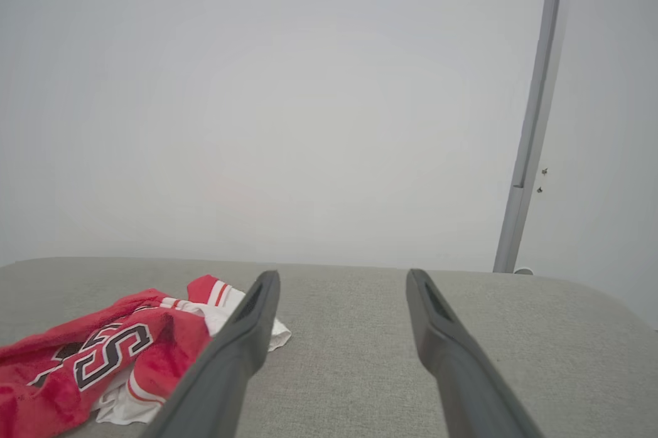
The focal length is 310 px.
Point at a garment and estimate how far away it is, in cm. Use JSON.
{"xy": [108, 361], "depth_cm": 24.1}
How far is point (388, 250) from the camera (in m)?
0.67
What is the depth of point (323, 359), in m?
0.31
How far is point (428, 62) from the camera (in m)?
0.53
